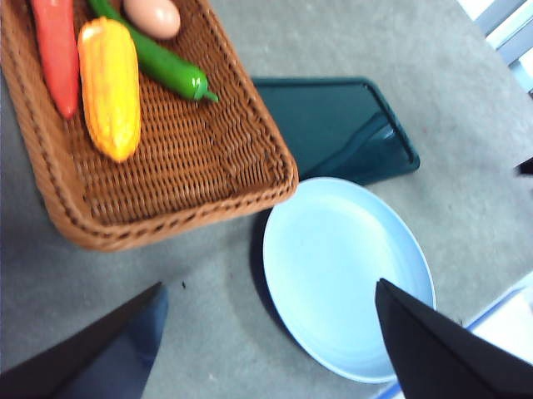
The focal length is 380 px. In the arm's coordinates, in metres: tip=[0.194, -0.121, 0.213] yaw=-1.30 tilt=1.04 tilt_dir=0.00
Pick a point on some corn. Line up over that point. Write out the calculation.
Corn: at (111, 87)
Going straight down, the gripper lands at: (161, 390)
Error right in the picture ≈ -0.085 m
Error up in the picture ≈ 0.200 m
Picture right, in the arm's axes = (cos(yaw), sin(yaw)) = (cos(-1.30), sin(-1.30)) = (0.267, -0.964)
Picture up, in the arm's axes = (-sin(yaw), cos(yaw)) = (0.964, 0.267)
Move = error right · picture right + error up · picture up = -0.085 · (0.267, -0.964) + 0.200 · (0.964, 0.267) = (0.170, 0.135) m
Target = tip + move = (0.194, -0.121) + (0.170, 0.135) = (0.364, 0.014) m
Length of the move = √(0.170² + 0.135²) = 0.217 m
Lined up before moving (within 0.02 m)? 0.217 ≥ 0.02, so no
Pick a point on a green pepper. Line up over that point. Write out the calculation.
Green pepper: at (159, 62)
Going straight down, the gripper lands at: (161, 390)
Error right in the picture ≈ -0.057 m
Error up in the picture ≈ 0.271 m
Picture right, in the arm's axes = (cos(yaw), sin(yaw)) = (cos(-1.30), sin(-1.30)) = (0.267, -0.964)
Picture up, in the arm's axes = (-sin(yaw), cos(yaw)) = (0.964, 0.267)
Move = error right · picture right + error up · picture up = -0.057 · (0.267, -0.964) + 0.271 · (0.964, 0.267) = (0.246, 0.127) m
Target = tip + move = (0.194, -0.121) + (0.246, 0.127) = (0.440, 0.006) m
Length of the move = √(0.246² + 0.127²) = 0.277 m
Lined up before moving (within 0.02 m)? 0.277 ≥ 0.02, so no
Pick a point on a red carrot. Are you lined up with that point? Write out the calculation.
Red carrot: at (52, 50)
Going straight down, the gripper lands at: (161, 390)
Error right in the picture ≈ -0.136 m
Error up in the picture ≈ 0.231 m
Picture right, in the arm's axes = (cos(yaw), sin(yaw)) = (cos(-1.30), sin(-1.30)) = (0.267, -0.964)
Picture up, in the arm's axes = (-sin(yaw), cos(yaw)) = (0.964, 0.267)
Move = error right · picture right + error up · picture up = -0.136 · (0.267, -0.964) + 0.231 · (0.964, 0.267) = (0.186, 0.193) m
Target = tip + move = (0.194, -0.121) + (0.186, 0.193) = (0.380, 0.072) m
Length of the move = √(0.186² + 0.193²) = 0.268 m
Lined up (within 0.02 m)? 0.268 ≥ 0.02, so no
